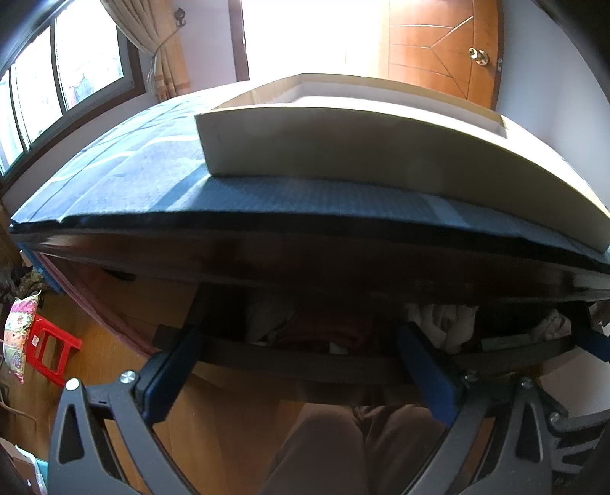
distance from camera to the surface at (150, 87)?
Judging by eye, the surface at (150, 87) is 768 millimetres from the camera.
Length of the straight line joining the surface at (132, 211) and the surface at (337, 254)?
The real-world distance between the surface at (132, 211) and the surface at (337, 254) is approximately 84 millimetres.
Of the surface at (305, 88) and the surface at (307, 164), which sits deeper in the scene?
Between the surface at (305, 88) and the surface at (307, 164), the more distant from the lens is the surface at (305, 88).
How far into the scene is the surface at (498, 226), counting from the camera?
Looking through the camera, the surface at (498, 226) is about 63 millimetres away.
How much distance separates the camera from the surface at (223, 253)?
The distance between the camera and the surface at (223, 253) comes out to 82 millimetres.
